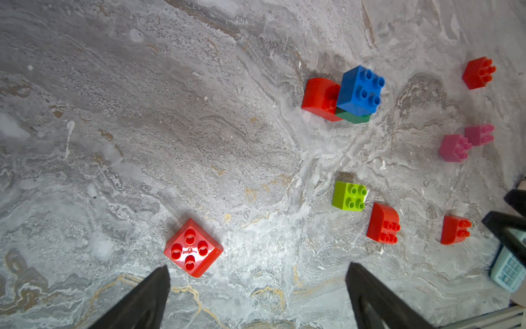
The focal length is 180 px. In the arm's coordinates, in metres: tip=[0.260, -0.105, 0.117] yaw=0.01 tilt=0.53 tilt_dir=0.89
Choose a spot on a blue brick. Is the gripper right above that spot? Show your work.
Blue brick: at (359, 90)
Where the gripper would land: (223, 213)
Gap right in the image ≈ 0.109 m
Gap up in the image ≈ 0.108 m
Image right, in the arm's axes = (cos(yaw), sin(yaw)) = (cos(0.01), sin(0.01)) = (1.000, 0.010)
Image up, in the arm's axes = (-sin(yaw), cos(yaw)) = (-0.010, 1.000)
Move = gap right * image right + gap up * image up = 0.109 * (1.000, 0.010) + 0.108 * (-0.010, 1.000) = (0.108, 0.109) m
Target = tip + move = (0.260, -0.105) + (0.108, 0.109) = (0.368, 0.004) m
Distance to move = sqrt(0.108^2 + 0.109^2) = 0.153 m
Lined up (within 0.02 m)? 0.153 >= 0.02, so no
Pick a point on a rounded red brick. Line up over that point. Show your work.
Rounded red brick: at (320, 98)
Where the gripper would land: (223, 213)
Gap right in the image ≈ 0.100 m
Gap up in the image ≈ 0.111 m
Image right, in the arm's axes = (cos(yaw), sin(yaw)) = (cos(0.01), sin(0.01)) = (1.000, 0.010)
Image up, in the arm's axes = (-sin(yaw), cos(yaw)) = (-0.010, 1.000)
Move = gap right * image right + gap up * image up = 0.100 * (1.000, 0.010) + 0.111 * (-0.010, 1.000) = (0.099, 0.112) m
Target = tip + move = (0.260, -0.105) + (0.099, 0.112) = (0.359, 0.007) m
Distance to move = sqrt(0.099^2 + 0.112^2) = 0.149 m
Lined up already (within 0.02 m)? 0.149 >= 0.02, so no
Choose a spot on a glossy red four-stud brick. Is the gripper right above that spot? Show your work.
Glossy red four-stud brick: at (194, 247)
Where the gripper would land: (223, 213)
Gap right in the image ≈ -0.030 m
Gap up in the image ≈ -0.021 m
Image right, in the arm's axes = (cos(yaw), sin(yaw)) = (cos(0.01), sin(0.01)) = (1.000, 0.010)
Image up, in the arm's axes = (-sin(yaw), cos(yaw)) = (-0.010, 1.000)
Move = gap right * image right + gap up * image up = -0.030 * (1.000, 0.010) + (-0.021) * (-0.010, 1.000) = (-0.030, -0.021) m
Target = tip + move = (0.260, -0.105) + (-0.030, -0.021) = (0.230, -0.126) m
Distance to move = sqrt((-0.030)^2 + (-0.021)^2) = 0.037 m
Lined up (within 0.02 m)? 0.037 >= 0.02, so no
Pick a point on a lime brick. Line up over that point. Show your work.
Lime brick: at (349, 196)
Where the gripper would land: (223, 213)
Gap right in the image ≈ 0.149 m
Gap up in the image ≈ 0.009 m
Image right, in the arm's axes = (cos(yaw), sin(yaw)) = (cos(0.01), sin(0.01)) = (1.000, 0.010)
Image up, in the arm's axes = (-sin(yaw), cos(yaw)) = (-0.010, 1.000)
Move = gap right * image right + gap up * image up = 0.149 * (1.000, 0.010) + 0.009 * (-0.010, 1.000) = (0.149, 0.010) m
Target = tip + move = (0.260, -0.105) + (0.149, 0.010) = (0.409, -0.095) m
Distance to move = sqrt(0.149^2 + 0.010^2) = 0.149 m
Lined up already (within 0.02 m)? 0.149 >= 0.02, so no
